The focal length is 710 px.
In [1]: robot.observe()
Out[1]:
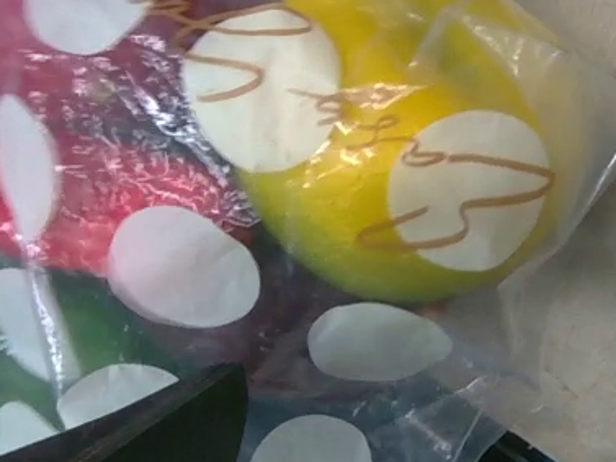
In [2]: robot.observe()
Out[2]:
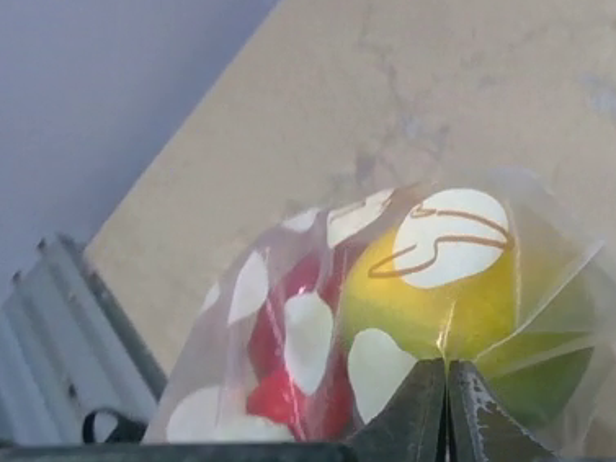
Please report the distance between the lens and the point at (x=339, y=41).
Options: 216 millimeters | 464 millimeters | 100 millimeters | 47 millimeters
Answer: 464 millimeters
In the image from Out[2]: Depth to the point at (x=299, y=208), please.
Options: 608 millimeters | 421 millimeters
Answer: 421 millimeters
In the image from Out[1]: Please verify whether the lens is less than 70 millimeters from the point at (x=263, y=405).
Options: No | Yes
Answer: No
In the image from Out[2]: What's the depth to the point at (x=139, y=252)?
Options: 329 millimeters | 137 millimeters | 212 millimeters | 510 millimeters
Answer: 510 millimeters
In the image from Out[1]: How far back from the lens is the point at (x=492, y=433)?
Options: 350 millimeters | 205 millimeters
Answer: 205 millimeters
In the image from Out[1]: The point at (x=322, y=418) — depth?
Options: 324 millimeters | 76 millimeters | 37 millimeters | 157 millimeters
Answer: 157 millimeters
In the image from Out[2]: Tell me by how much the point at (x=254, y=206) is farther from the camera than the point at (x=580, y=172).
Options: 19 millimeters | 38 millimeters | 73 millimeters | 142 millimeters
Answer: 142 millimeters
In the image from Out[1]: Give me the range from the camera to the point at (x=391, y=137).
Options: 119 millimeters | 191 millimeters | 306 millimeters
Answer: 119 millimeters
